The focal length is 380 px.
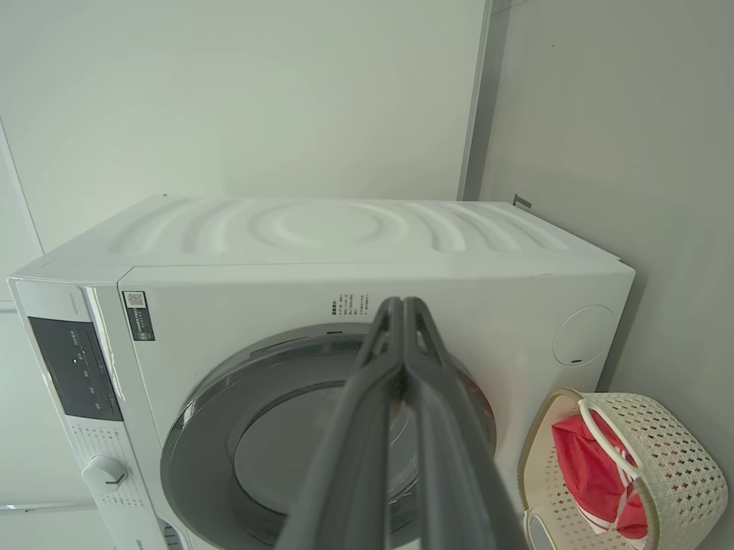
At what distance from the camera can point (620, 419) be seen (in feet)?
1.323

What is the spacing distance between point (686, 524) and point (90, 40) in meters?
1.128

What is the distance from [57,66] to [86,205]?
0.270 m

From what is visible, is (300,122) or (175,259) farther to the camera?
(300,122)

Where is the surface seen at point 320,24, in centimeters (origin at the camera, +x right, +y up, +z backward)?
(-9.5, 50.4, -75.5)

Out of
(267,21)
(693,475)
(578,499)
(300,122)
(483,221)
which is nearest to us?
(693,475)

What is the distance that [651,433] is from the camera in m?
0.390

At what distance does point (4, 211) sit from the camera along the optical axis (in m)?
0.786

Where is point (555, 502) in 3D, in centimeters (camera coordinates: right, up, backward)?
(28.9, -35.2, -56.3)

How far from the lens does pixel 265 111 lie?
80.2 cm

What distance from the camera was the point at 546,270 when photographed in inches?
17.18

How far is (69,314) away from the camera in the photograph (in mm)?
386

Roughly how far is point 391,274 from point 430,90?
0.607 metres

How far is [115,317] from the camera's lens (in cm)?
38.8

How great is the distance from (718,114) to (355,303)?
438 mm

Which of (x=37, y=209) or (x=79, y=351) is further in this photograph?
(x=37, y=209)

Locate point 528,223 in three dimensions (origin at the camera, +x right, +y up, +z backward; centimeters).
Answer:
(25.5, 8.2, -58.7)

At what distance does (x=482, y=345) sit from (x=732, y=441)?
281mm

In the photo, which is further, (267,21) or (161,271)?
(267,21)

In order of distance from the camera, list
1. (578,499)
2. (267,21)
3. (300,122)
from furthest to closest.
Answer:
1. (300,122)
2. (267,21)
3. (578,499)

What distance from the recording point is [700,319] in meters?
0.402

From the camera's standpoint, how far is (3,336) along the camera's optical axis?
2.989 feet

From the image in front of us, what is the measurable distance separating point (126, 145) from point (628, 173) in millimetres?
906
